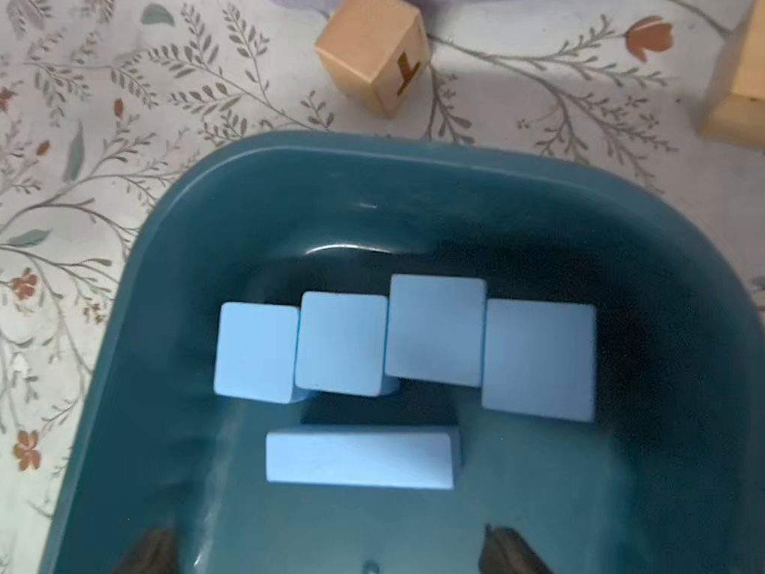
Would pulling the blue block at x=344, y=320 toward the light-blue block at x=540, y=366 mean dragging it to the left in the image? -> no
Suppose the picture were reflected as in a mirror. Where would the light-blue block at x=540, y=366 sit relative to the gripper, left or right? -> left
Which vertical edge of the frame is the closest one to the teal tray at x=640, y=495, right or left? -> right
